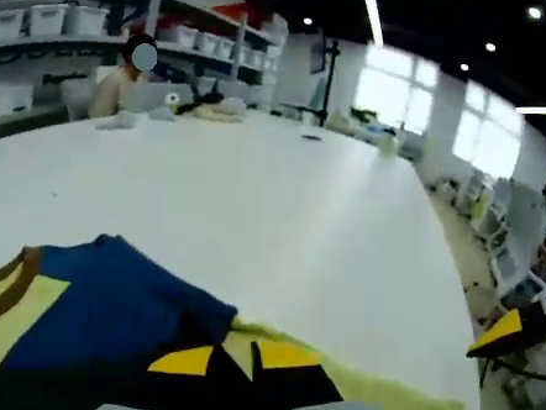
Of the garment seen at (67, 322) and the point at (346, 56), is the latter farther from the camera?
yep
